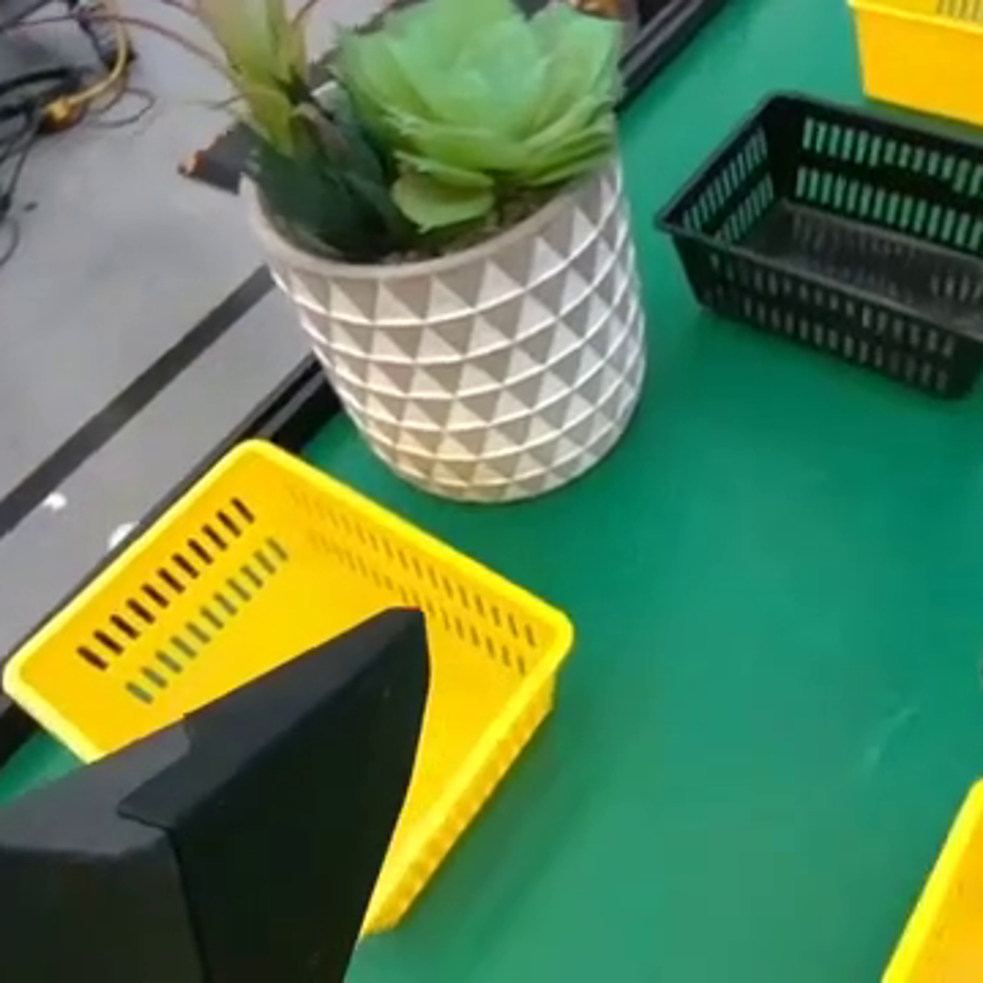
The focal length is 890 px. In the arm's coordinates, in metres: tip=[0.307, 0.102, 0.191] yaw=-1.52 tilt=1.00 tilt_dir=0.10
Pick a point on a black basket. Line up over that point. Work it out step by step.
Black basket: pixel (872, 233)
Where the gripper would land: (716, 956)
Gap right in the picture: about 0.095 m
Gap up in the picture: about 0.311 m
Picture right, in the arm's axes = (cos(yaw), sin(yaw)) = (cos(-1.52), sin(-1.52)) = (0.051, -0.999)
Picture up, in the arm's axes = (-sin(yaw), cos(yaw)) = (0.999, 0.051)
Move = gap right * picture right + gap up * picture up = 0.095 * (0.051, -0.999) + 0.311 * (0.999, 0.051) = (0.316, -0.079) m
New position = tip + move = (0.307, 0.102) + (0.316, -0.079) = (0.623, 0.023) m
Distance to move = sqrt(0.316^2 + (-0.079)^2) = 0.326 m
Lined up to begin with (within 0.02 m)? 0.326 >= 0.02, so no
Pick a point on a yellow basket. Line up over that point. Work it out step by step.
Yellow basket: pixel (271, 561)
Where the gripper would land: (716, 956)
Gap right in the picture: about -0.166 m
Gap up in the picture: about 0.141 m
Picture right, in the arm's axes = (cos(yaw), sin(yaw)) = (cos(-1.52), sin(-1.52)) = (0.051, -0.999)
Picture up, in the arm's axes = (-sin(yaw), cos(yaw)) = (0.999, 0.051)
Move = gap right * picture right + gap up * picture up = -0.166 * (0.051, -0.999) + 0.141 * (0.999, 0.051) = (0.132, 0.173) m
New position = tip + move = (0.307, 0.102) + (0.132, 0.173) = (0.439, 0.275) m
Distance to move = sqrt(0.132^2 + 0.173^2) = 0.218 m
Lined up to begin with (within 0.02 m)? 0.218 >= 0.02, so no
